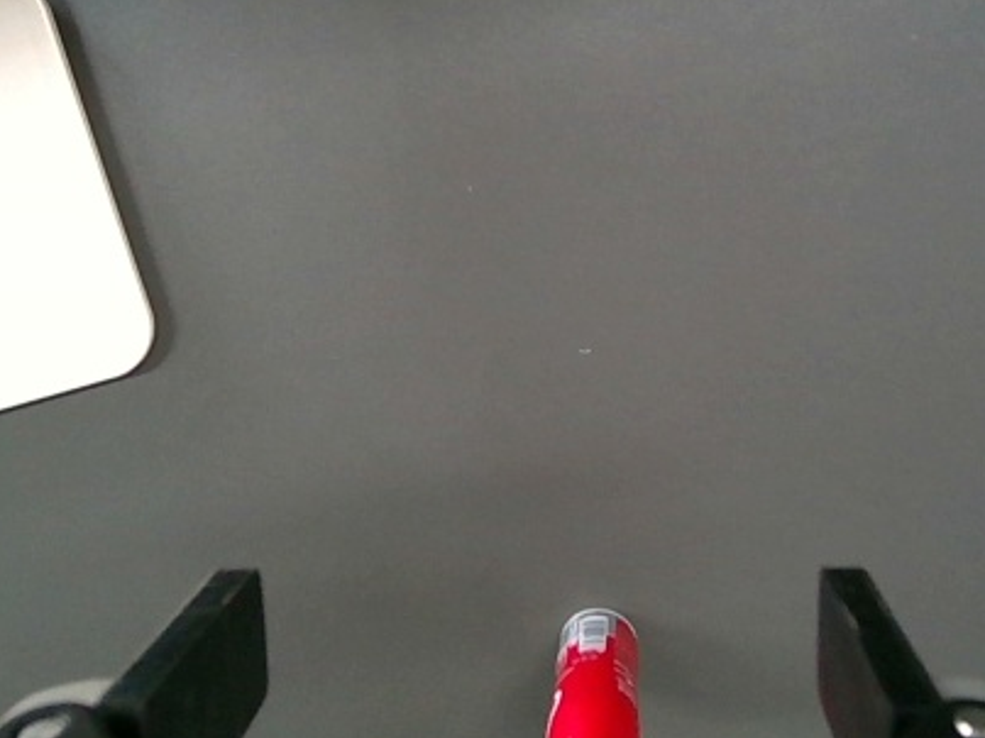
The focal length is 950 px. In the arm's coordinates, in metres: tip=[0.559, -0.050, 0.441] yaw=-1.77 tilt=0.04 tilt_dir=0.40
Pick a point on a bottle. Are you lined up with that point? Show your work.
Bottle: pixel (592, 729)
Where the gripper would land: (596, 279)
Offset right in the image ≈ -0.002 m
Offset up in the image ≈ -0.231 m
Image right, in the arm's axes = (cos(yaw), sin(yaw)) = (cos(-1.77), sin(-1.77)) = (-0.198, -0.980)
Image up, in the arm's axes = (-sin(yaw), cos(yaw)) = (0.980, -0.198)
Move = offset right · image right + offset up · image up = -0.002 · (-0.198, -0.980) + (-0.231) · (0.980, -0.198) = (-0.226, 0.048) m
Target = tip + move = (0.559, -0.050) + (-0.226, 0.048) = (0.333, -0.002) m
Length of the move = √((-0.226)² + 0.048²) = 0.231 m
Lined up (within 0.02 m)? 0.231 ≥ 0.02, so no
